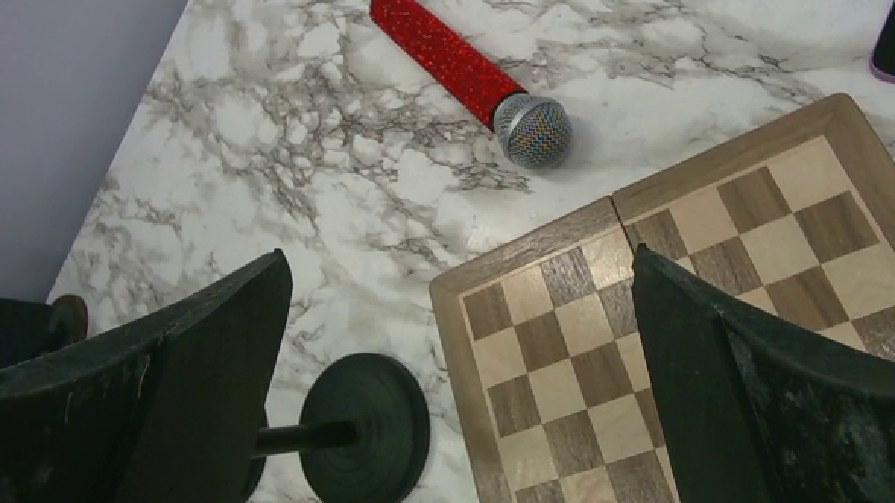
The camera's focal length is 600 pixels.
Q1. Camera view: the black round-based stand seen at (360, 433) left or right of the gripper?
A1. For the black round-based stand seen at (360, 433), it's left.

Q2. How far forward, along the gripper's axis, is the black round-based stand seen at (360, 433) from the tips of the jaws?
A2. 5.5 cm in the pointing direction.

